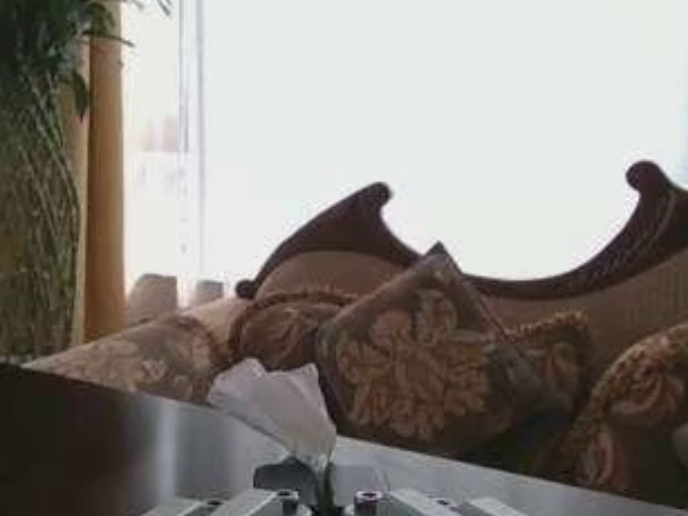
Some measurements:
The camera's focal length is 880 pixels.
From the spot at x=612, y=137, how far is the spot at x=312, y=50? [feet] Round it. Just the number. 3
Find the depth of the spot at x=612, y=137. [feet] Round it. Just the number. 8
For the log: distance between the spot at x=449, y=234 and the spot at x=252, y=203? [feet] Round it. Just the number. 2
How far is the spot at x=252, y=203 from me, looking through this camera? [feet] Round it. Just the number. 9
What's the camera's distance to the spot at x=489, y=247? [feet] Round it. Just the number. 8
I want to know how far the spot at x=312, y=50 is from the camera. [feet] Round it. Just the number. 9
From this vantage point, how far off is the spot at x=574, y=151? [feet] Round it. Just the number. 8
